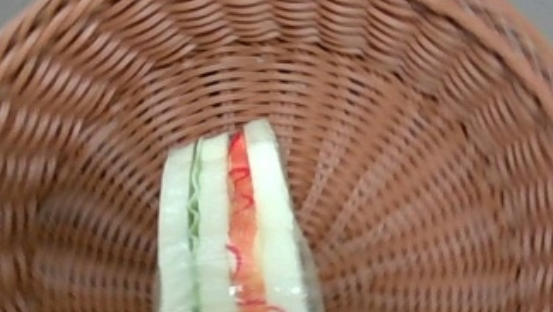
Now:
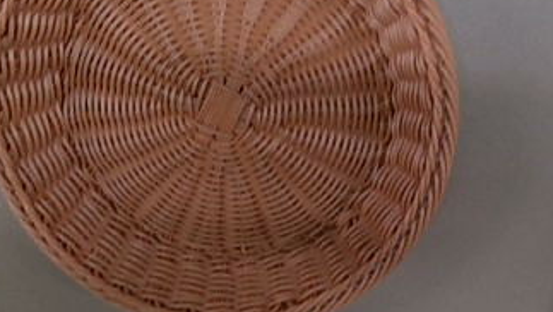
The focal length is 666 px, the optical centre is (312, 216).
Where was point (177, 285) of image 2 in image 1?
out of view
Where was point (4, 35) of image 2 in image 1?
[9, 79]
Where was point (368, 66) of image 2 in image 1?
[495, 308]
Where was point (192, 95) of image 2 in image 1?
hidden
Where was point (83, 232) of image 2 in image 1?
out of view
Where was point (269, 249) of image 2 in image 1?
out of view
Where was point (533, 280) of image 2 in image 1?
out of view
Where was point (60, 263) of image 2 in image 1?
out of view
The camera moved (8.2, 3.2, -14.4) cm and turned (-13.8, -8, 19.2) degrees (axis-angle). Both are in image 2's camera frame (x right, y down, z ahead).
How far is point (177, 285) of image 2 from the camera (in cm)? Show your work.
Same point in image 1: out of view, so can't triangulate
Depth ≈ 46.4 cm
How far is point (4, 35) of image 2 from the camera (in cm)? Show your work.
Same point in image 1: (9, 79)
Lens distortion: small
With the camera's turn undone = (9, 79) rotated by (13.8, 8, -19.2) degrees = (45, 13)
Parallax in x = 45 − 4 = 41 px
Pixels from centre = 45 − 312 = -267 px
Depth = (focal length × move right − pixels from centre × move ahead) ÷ parallax = (666 × 8.2 − (-267) × (-14.4)) ÷ 41 = (5461.2 − 3844.8) ÷ 41 = 1616.4 ÷ 41 = 39.4 cm
